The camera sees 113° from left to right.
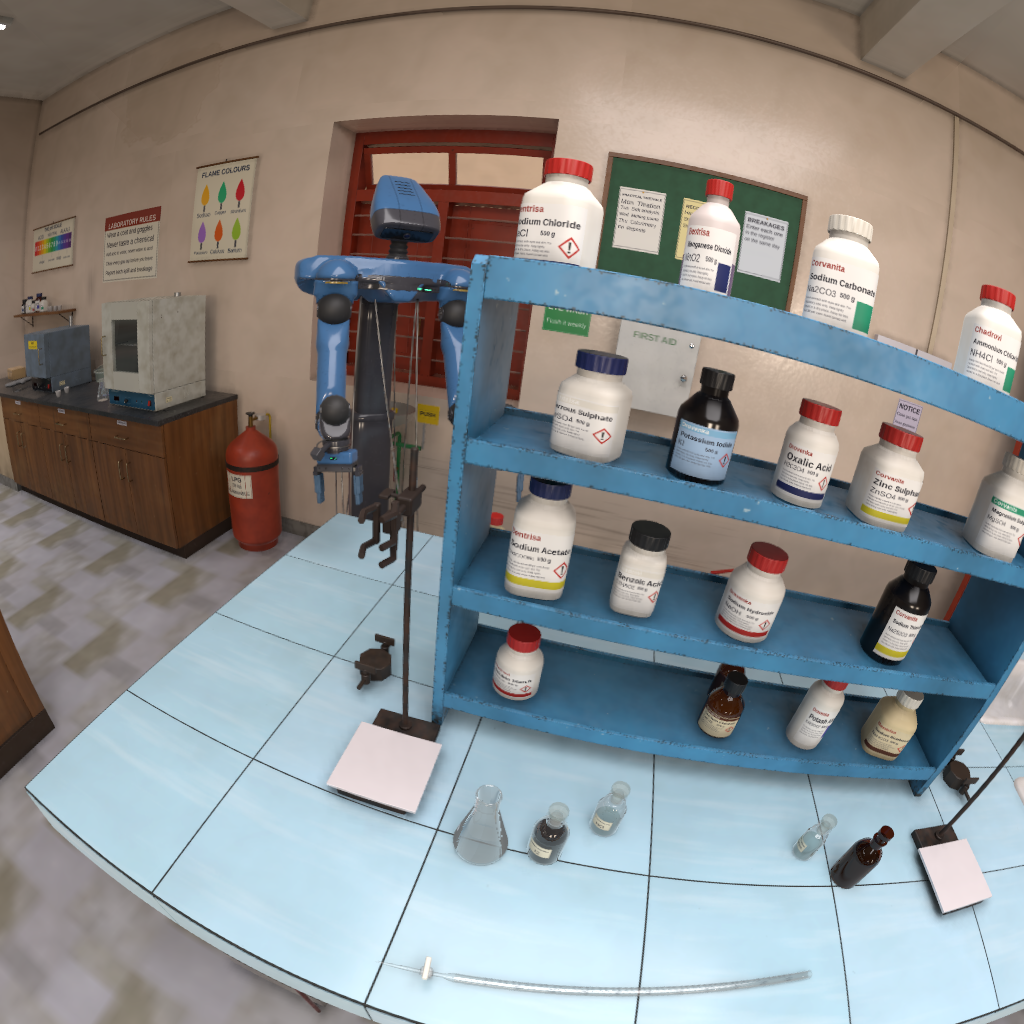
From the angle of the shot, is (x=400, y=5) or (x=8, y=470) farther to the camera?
(x=8, y=470)

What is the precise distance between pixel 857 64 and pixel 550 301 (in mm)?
2656

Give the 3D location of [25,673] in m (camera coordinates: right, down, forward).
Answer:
(-1.797, 0.596, 1.255)

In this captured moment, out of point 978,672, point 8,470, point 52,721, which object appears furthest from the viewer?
point 8,470

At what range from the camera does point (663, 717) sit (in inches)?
33.79

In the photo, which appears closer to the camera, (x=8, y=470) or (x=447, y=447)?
(x=447, y=447)

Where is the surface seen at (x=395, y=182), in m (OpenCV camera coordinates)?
(-0.391, -1.105, 1.474)

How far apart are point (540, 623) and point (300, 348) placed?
249.8 cm

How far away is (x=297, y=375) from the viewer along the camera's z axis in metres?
2.707

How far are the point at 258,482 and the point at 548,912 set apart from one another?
2.670 meters

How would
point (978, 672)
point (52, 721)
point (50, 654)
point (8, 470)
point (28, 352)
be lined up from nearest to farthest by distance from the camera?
point (978, 672)
point (52, 721)
point (50, 654)
point (28, 352)
point (8, 470)

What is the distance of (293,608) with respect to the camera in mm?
1118

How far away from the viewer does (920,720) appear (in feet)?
2.648

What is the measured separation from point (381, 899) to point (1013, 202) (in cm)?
362.6

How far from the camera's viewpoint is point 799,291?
1.997 meters

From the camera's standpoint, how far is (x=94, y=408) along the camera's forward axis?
234.3 cm

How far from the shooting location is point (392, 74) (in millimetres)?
1949

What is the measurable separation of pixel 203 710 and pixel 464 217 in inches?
100.39

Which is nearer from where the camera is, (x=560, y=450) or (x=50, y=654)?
(x=560, y=450)

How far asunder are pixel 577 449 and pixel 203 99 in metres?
3.533

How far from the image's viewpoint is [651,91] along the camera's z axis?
5.837 ft

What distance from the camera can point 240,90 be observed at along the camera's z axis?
81.71 inches

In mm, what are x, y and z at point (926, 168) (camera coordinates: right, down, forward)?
(2018, -1672, 1556)
